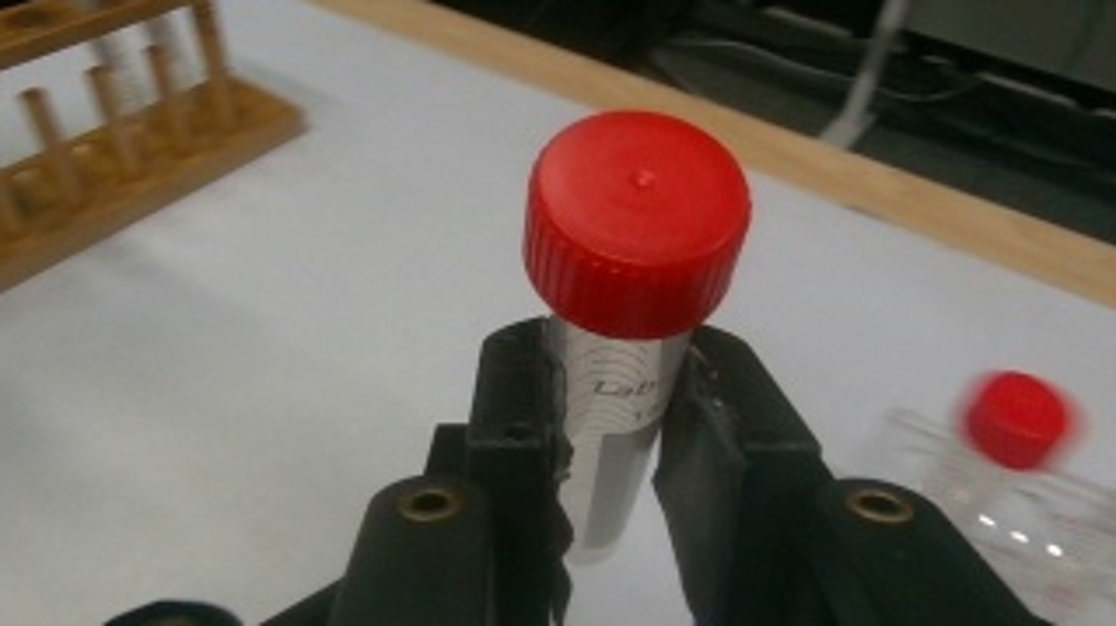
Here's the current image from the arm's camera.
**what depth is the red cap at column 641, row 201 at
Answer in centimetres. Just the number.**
7.0

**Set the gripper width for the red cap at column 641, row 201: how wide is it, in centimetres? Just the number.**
2.0

